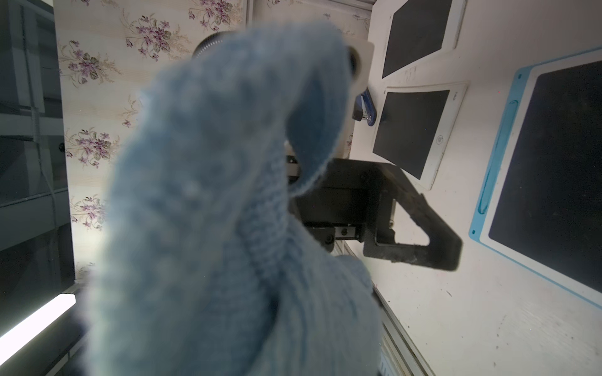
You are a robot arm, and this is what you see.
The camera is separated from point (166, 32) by 650 millimeters.
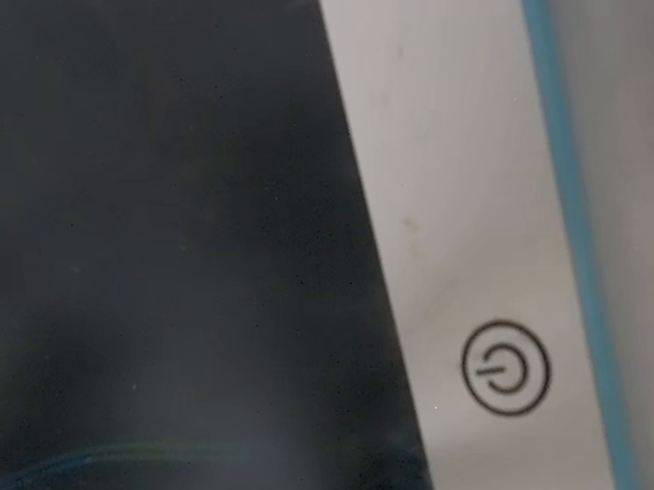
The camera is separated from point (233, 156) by 110 millimeters.
